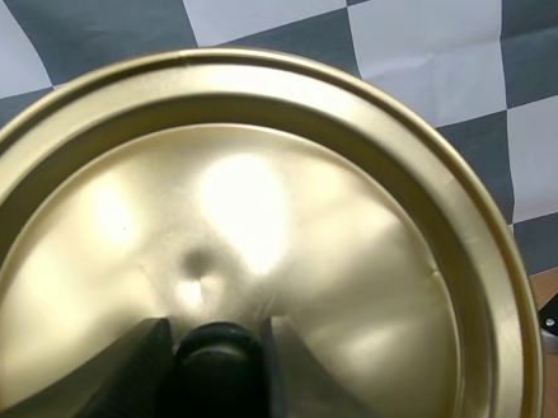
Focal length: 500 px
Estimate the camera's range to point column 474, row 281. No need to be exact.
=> About 0.14m.
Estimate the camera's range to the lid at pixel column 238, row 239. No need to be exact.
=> About 0.15m.
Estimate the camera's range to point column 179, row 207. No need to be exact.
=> About 0.15m.
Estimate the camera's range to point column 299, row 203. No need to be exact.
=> About 0.15m.
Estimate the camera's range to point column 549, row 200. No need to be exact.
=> About 0.61m.
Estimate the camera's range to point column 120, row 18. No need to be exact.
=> About 0.46m.
